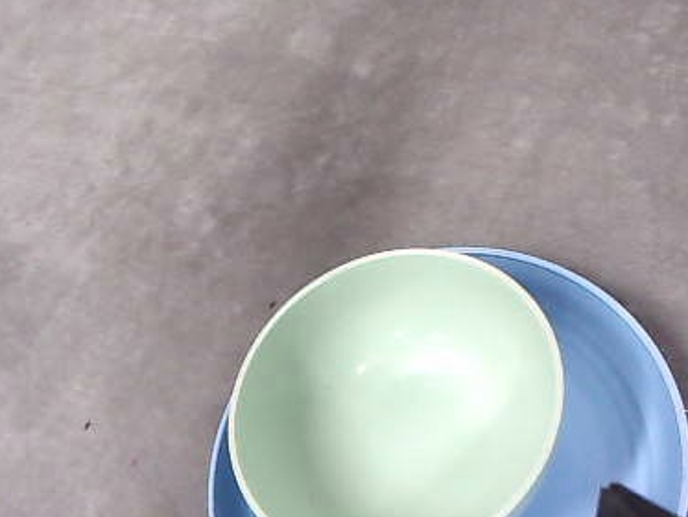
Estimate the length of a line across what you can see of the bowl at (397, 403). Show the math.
True span ≈ 13.3 cm
Edge pixels: (229, 408), (561, 408)
Span in pixels = 561 − 229 = 332 px
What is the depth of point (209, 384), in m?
0.43
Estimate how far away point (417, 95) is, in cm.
47.6
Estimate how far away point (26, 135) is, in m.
0.62
